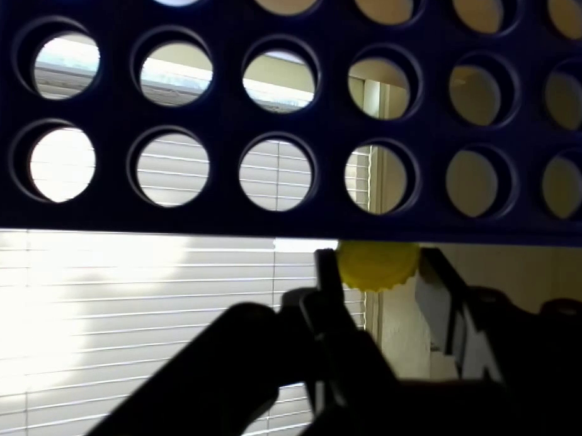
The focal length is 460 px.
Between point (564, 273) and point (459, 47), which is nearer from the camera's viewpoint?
point (459, 47)

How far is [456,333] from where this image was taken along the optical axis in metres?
0.131

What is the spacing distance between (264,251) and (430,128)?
1.812 ft

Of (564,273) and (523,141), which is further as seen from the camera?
(564,273)

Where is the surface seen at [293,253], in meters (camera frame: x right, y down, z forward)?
(0.004, 0.055, 0.723)

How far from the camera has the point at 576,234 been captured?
0.165 metres

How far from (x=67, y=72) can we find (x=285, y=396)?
0.542 meters

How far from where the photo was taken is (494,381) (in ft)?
0.303

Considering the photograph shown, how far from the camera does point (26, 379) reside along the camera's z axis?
55.1 centimetres

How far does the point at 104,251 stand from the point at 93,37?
1.606 ft

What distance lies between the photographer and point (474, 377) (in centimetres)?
10.9

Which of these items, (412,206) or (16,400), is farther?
(16,400)

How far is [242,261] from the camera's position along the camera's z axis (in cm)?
68.1

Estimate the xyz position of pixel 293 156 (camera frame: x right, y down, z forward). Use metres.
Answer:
(0.005, -0.095, 0.720)

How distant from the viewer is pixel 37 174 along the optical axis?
558 mm

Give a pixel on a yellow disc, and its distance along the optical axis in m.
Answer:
[377,267], 0.162 m

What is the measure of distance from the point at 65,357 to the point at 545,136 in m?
0.584

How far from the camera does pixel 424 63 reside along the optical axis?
0.521ft
